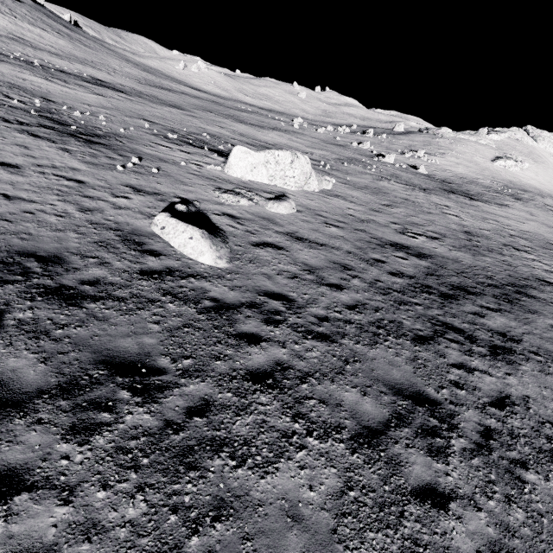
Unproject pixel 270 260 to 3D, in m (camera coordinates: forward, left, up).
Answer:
(9.55, 0.22, 0.55)

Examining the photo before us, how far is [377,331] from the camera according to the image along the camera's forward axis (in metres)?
7.73

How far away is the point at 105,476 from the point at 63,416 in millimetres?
1120

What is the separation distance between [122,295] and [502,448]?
338 inches

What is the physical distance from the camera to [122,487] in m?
3.41

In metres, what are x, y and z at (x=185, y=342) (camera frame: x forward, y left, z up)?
(5.63, 1.86, -1.35)

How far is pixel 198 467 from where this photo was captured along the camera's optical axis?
381cm

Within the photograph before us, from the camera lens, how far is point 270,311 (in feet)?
23.7

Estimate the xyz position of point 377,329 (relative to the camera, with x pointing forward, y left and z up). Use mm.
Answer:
(7805, -2841, -1500)

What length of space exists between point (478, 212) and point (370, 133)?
53.7 m

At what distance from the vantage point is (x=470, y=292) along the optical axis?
39.7 ft

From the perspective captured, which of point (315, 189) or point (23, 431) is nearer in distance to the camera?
point (23, 431)

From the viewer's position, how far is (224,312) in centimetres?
674

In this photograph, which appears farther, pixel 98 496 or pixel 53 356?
pixel 53 356

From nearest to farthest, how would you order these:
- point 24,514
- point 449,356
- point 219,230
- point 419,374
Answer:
1. point 24,514
2. point 419,374
3. point 449,356
4. point 219,230

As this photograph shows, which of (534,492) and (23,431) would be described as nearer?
(23,431)

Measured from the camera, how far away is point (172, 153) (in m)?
17.4

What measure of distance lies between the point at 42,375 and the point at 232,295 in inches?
161

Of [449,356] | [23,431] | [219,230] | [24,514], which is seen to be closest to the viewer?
[24,514]

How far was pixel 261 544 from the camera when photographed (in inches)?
130

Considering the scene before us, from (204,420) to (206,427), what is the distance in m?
0.12

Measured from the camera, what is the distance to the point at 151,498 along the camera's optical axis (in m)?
3.39

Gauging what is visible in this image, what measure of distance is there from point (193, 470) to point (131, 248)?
6.27 meters
